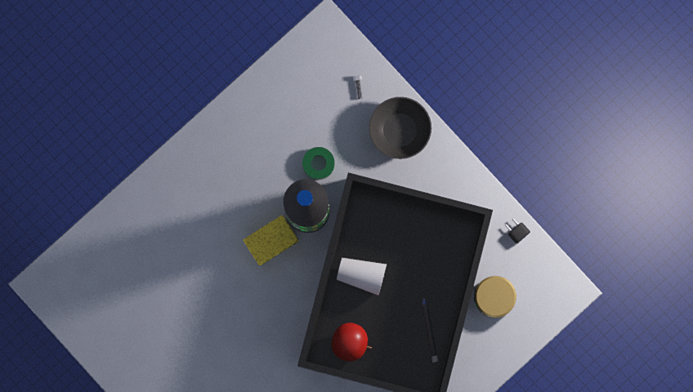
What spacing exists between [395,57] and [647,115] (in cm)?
62.4

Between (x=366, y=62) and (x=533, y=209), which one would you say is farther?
(x=533, y=209)

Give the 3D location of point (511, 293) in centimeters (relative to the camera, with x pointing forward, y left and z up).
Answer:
(485.9, -33.4, -19.8)

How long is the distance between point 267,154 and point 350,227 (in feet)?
0.75

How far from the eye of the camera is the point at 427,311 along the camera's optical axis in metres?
4.88

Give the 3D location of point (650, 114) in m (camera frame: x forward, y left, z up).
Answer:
(5.766, -0.730, 0.196)

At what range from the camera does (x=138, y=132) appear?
5.77m

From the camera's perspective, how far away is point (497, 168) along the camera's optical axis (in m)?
5.76

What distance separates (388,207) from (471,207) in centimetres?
20.1

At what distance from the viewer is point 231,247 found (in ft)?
16.09

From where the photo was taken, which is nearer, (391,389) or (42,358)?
(391,389)

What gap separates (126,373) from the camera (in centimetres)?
488.3

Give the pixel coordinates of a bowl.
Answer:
(400, 127)

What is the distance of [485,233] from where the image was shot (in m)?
4.79

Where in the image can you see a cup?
[362,274]

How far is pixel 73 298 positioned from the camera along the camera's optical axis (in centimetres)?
489.7

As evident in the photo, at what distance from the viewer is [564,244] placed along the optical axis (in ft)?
18.82

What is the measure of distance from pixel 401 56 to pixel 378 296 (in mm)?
1043
